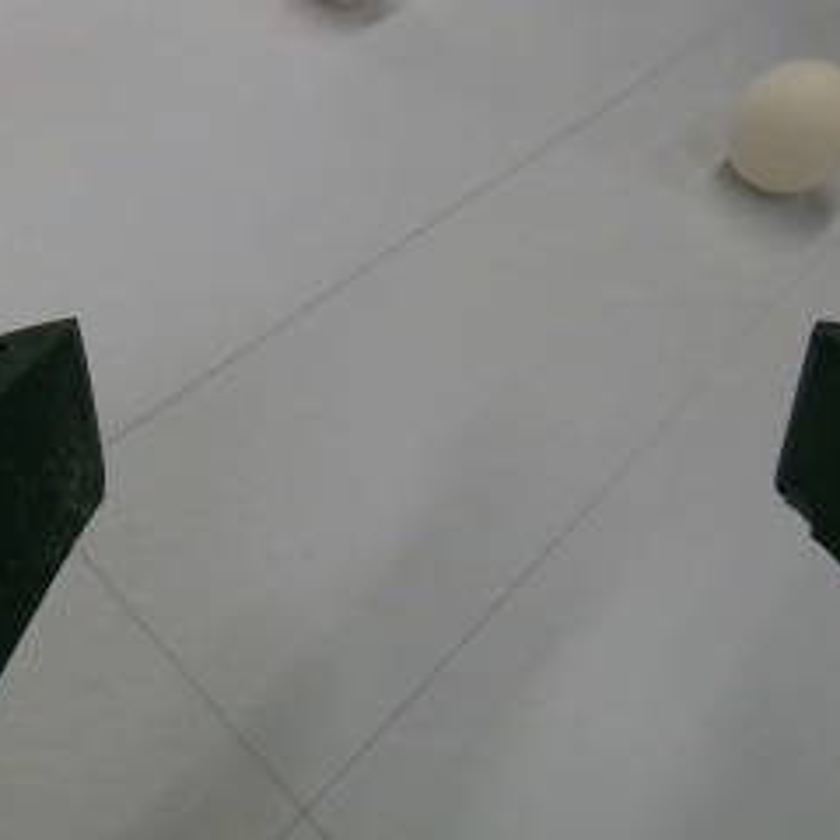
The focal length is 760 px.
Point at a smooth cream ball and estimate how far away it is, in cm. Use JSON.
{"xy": [796, 131], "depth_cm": 22.9}
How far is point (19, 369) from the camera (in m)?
0.078
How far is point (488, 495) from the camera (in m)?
0.179
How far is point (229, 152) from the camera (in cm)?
24.5
